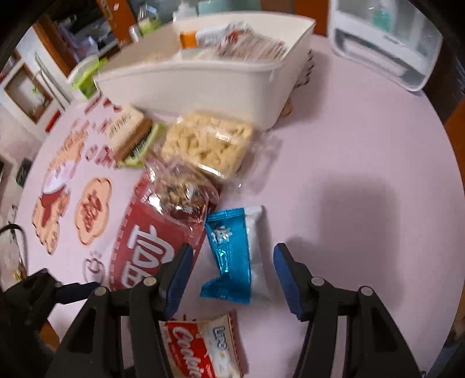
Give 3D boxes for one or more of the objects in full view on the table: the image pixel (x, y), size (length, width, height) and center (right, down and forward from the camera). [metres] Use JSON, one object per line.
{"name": "blue snack packet", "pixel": [231, 234], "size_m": [0.073, 0.045, 0.024], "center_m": [0.002, 0.049, 0.124]}
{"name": "wrapped nut candy", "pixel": [180, 193], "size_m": [0.082, 0.045, 0.031], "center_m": [-0.053, 0.000, 0.150]}

